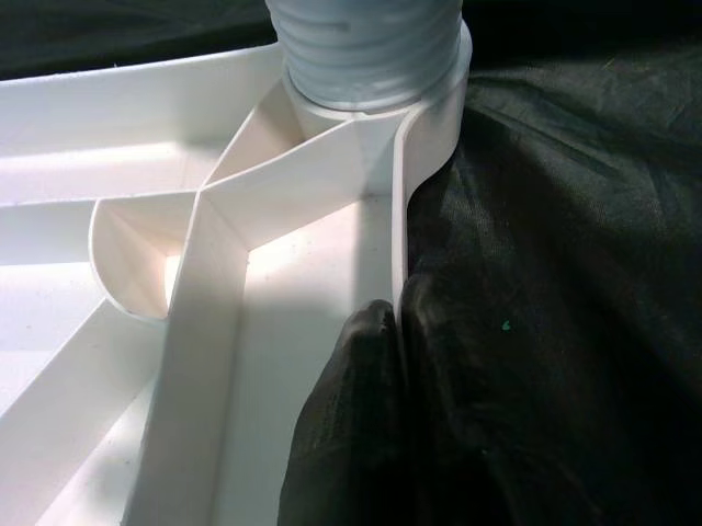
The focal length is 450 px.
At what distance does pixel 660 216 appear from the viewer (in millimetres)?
126

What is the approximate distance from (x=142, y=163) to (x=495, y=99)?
0.154 metres

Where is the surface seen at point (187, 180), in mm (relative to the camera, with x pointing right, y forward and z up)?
(-69, 184, 35)

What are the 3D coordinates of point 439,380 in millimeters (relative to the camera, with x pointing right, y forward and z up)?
(12, 63, -17)

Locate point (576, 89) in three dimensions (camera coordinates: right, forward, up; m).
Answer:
(0.080, 0.157, 0.062)

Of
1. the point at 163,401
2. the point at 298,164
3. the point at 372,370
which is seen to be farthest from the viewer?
the point at 298,164

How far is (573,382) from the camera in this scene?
110 millimetres

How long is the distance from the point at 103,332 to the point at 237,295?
4.1cm

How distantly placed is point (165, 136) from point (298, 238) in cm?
9.3

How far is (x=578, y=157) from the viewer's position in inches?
5.67

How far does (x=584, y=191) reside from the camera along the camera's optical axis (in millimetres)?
136

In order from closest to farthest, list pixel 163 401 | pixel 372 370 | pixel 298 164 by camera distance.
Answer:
1. pixel 372 370
2. pixel 163 401
3. pixel 298 164

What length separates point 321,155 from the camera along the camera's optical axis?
0.133 metres

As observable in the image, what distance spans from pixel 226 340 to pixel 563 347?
0.097 metres

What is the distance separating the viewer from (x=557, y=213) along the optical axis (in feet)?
0.442

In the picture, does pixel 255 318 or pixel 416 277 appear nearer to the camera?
pixel 416 277

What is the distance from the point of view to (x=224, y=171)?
14.2 cm

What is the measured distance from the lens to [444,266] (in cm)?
13.8

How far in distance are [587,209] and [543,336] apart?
4.3 centimetres

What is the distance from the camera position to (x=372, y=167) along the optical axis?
140 millimetres

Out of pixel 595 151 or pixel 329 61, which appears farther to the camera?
pixel 595 151

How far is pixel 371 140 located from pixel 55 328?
0.439 ft

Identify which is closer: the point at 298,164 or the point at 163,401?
the point at 163,401
